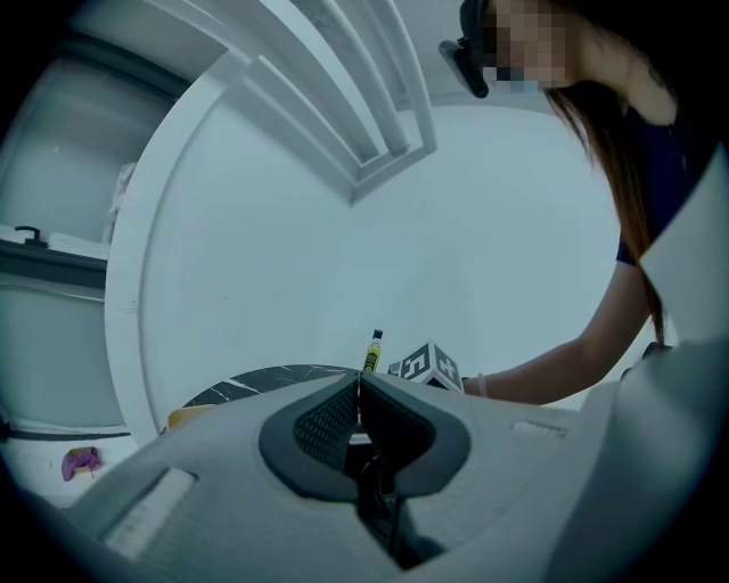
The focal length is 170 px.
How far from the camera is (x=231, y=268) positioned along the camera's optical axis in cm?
57.3

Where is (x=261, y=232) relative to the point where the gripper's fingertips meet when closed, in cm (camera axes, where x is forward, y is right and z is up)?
(54.4, -42.5, 29.2)

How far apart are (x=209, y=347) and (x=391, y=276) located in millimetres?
912

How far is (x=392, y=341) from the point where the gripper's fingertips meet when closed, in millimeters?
832

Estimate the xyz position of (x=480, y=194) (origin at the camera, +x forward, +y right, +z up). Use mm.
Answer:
(734, 632, 502)

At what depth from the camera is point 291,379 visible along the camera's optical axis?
1.688 ft

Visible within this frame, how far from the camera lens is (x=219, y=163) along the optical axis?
1.394 ft

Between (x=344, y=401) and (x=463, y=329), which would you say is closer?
(x=344, y=401)

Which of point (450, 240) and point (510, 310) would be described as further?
point (450, 240)

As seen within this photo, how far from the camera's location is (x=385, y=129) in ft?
2.654

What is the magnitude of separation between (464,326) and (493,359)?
0.213m

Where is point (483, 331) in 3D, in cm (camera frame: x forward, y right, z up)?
(68.8, 57.1, -19.9)

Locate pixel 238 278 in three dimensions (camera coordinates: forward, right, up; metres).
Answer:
(0.605, -0.484, 0.043)

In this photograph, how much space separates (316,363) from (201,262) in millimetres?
884

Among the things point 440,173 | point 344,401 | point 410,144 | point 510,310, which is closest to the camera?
point 344,401

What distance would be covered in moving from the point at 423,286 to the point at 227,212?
916 mm

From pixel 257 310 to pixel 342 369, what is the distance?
450mm

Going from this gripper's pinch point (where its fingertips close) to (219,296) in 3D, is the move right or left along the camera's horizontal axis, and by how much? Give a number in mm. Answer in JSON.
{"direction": "left", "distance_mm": 539}

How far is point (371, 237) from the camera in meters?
1.020

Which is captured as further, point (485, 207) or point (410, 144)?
point (410, 144)

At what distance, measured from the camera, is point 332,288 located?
1.120 m

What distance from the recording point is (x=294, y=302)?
34.51 inches

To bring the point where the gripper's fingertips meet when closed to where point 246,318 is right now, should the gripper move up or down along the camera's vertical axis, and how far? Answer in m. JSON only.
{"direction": "down", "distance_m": 0.072}

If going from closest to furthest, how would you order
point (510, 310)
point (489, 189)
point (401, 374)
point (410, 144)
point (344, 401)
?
point (344, 401)
point (401, 374)
point (510, 310)
point (489, 189)
point (410, 144)

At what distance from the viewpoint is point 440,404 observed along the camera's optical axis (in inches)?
2.54

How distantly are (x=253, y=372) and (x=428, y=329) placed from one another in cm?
77.0

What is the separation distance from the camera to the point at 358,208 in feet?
3.583
